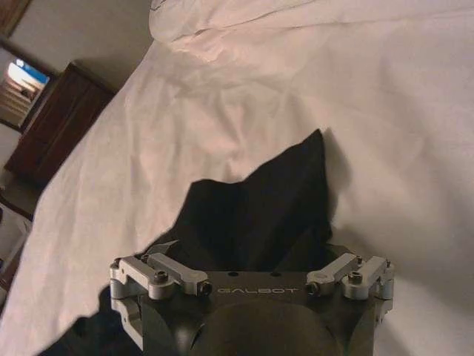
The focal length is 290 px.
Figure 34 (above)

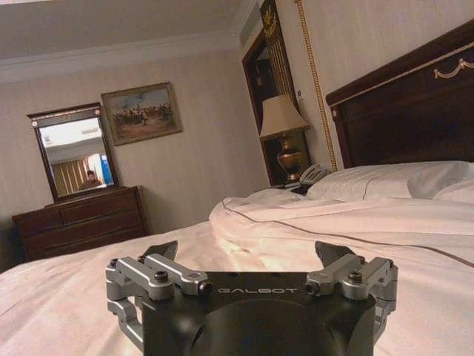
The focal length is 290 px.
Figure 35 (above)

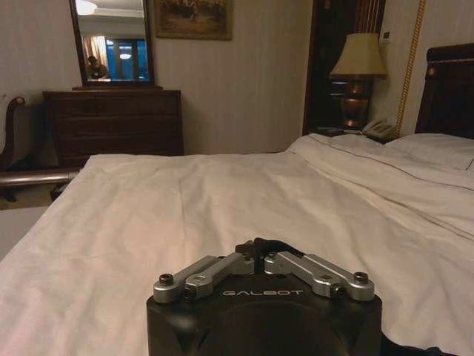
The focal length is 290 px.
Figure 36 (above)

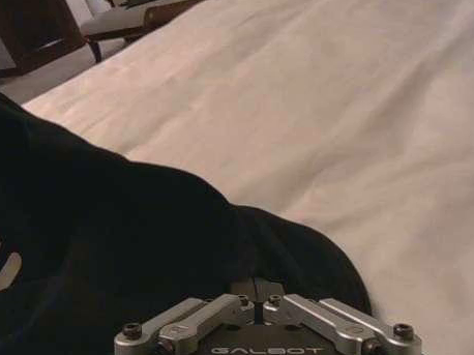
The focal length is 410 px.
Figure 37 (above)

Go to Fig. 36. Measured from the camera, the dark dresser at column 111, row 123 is 259.4 centimetres away.
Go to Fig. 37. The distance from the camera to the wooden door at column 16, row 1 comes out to 412.5 centimetres.
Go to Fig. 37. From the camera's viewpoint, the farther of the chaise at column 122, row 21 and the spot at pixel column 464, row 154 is the chaise at column 122, row 21.
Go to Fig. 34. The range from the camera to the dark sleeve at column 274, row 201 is 25.9 centimetres.
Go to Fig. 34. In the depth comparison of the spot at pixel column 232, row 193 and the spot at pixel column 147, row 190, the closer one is the spot at pixel column 232, row 193.
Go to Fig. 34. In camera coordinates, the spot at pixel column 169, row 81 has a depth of 67.6 centimetres.
